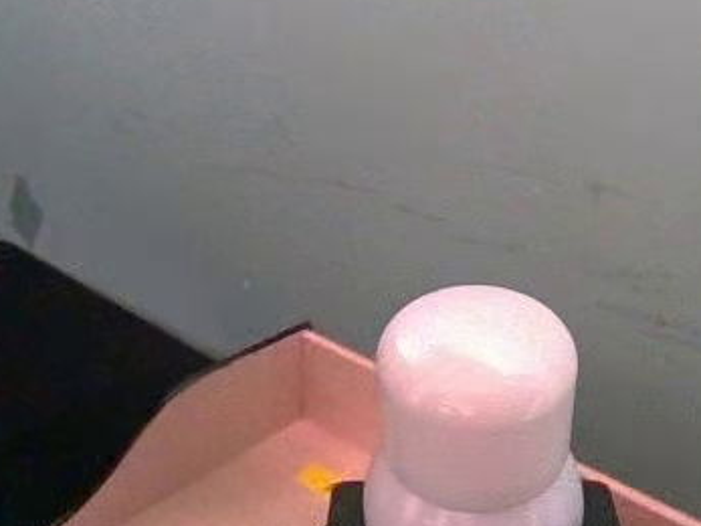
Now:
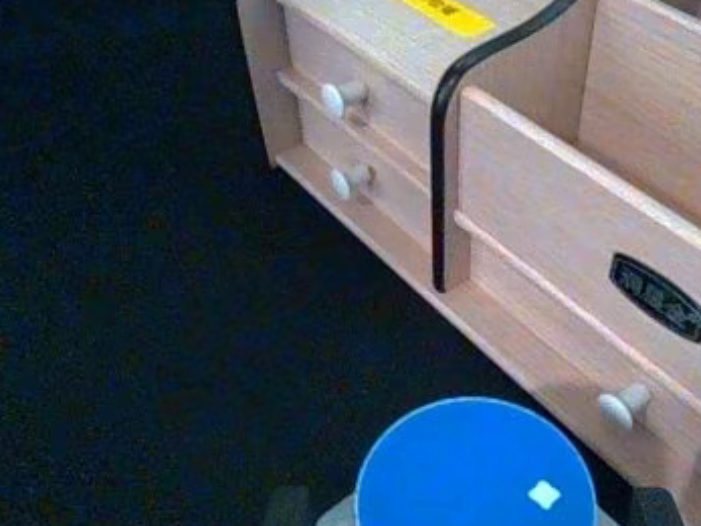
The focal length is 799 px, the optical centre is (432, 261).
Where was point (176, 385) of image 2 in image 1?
out of view
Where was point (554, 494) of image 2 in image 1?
out of view
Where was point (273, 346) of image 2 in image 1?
out of view
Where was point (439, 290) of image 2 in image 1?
out of view
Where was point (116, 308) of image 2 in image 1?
out of view
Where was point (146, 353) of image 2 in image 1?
out of view
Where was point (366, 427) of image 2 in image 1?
out of view
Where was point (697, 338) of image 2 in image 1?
out of view
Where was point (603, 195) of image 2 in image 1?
out of view
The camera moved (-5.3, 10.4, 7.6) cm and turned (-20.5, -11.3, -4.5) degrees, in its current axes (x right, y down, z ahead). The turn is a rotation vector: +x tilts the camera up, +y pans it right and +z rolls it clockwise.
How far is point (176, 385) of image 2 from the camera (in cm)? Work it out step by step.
In image 1: out of view, so can't triangulate
Estimated depth ≈ 26.9 cm
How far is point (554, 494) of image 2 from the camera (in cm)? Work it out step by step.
In image 1: out of view, so can't triangulate
Estimated depth ≈ 17.6 cm
